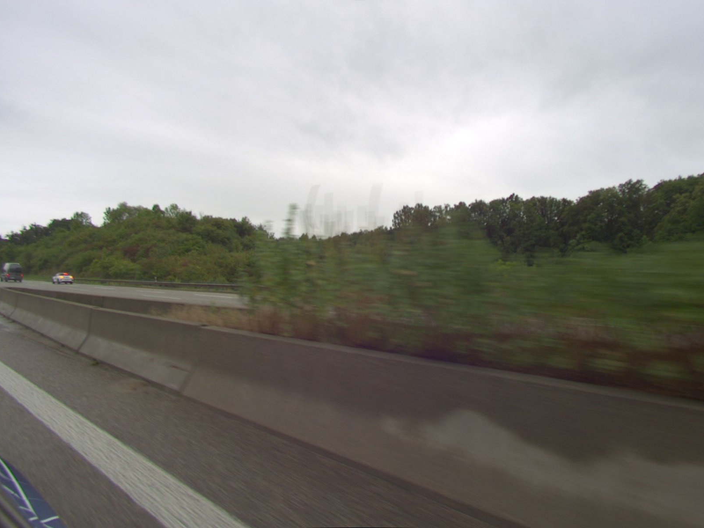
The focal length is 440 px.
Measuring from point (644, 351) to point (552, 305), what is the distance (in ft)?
1.86

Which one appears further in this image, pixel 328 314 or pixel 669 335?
pixel 328 314

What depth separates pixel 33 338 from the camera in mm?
9555

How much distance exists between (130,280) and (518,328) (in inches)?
2899

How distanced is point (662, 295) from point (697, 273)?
0.18 m

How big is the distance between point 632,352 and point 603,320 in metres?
0.22

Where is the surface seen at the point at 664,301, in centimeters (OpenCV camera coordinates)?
(154, 18, 212)

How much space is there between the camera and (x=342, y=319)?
15.6 m

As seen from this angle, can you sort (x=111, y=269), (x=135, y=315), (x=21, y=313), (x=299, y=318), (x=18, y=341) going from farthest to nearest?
(x=111, y=269) > (x=299, y=318) > (x=21, y=313) > (x=135, y=315) > (x=18, y=341)

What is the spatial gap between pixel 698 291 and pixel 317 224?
2998mm

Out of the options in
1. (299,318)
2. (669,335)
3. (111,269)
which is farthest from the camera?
(111,269)

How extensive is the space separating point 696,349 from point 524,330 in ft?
2.73

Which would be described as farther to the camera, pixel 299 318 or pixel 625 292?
pixel 299 318

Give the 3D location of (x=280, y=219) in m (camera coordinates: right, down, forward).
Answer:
(-0.72, -0.43, 4.44)

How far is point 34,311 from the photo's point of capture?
11415 millimetres

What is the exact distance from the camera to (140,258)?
259 ft

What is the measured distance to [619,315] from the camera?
87.5 inches

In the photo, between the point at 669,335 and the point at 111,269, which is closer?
the point at 669,335

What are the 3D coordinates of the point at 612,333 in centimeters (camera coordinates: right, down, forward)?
(144, 37, 239)

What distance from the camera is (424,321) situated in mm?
15018

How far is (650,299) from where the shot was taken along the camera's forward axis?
2.19m

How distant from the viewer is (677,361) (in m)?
2.30

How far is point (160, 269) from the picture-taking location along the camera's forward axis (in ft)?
210
